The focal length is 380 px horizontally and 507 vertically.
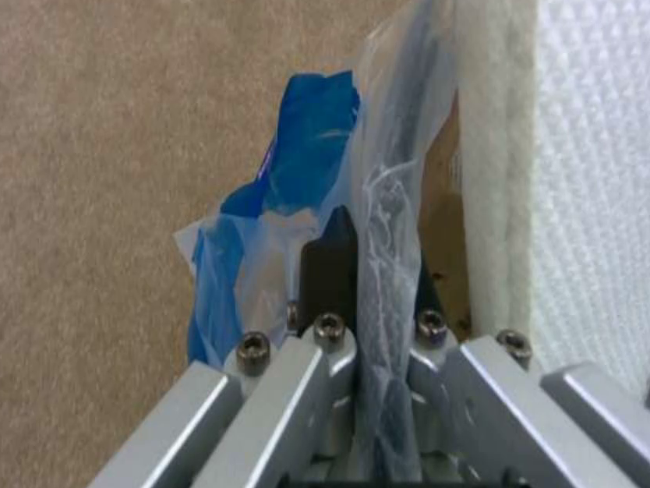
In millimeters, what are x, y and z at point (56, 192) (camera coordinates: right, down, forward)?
(-272, -39, 375)

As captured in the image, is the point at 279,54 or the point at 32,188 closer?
the point at 32,188

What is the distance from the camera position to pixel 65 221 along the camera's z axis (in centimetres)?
36.9

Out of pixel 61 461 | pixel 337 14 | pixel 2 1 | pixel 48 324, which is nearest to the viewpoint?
pixel 61 461

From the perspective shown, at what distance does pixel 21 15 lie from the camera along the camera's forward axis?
0.433 m

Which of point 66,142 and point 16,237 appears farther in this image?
point 66,142

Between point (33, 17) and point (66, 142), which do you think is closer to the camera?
point (66, 142)

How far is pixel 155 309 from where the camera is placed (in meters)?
0.364

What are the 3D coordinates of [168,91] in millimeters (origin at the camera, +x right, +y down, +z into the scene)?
(-186, -136, 445)

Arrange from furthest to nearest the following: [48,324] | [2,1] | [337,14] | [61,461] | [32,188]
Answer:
[337,14]
[2,1]
[32,188]
[48,324]
[61,461]

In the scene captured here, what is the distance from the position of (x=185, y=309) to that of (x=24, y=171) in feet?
0.647

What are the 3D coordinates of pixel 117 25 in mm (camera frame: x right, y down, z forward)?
(-257, -203, 459)

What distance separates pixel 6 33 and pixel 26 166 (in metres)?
0.143

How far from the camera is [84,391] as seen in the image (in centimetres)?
32.7

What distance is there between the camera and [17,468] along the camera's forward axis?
299 mm

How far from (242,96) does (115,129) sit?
0.148 metres

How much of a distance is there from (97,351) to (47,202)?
12.9 centimetres

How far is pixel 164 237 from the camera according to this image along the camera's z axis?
38.9cm

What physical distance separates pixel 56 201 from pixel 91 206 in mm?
32

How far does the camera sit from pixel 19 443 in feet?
0.997

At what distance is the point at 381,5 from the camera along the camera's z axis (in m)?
0.598

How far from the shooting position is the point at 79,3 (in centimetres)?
45.7

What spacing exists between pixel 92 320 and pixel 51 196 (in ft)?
0.361
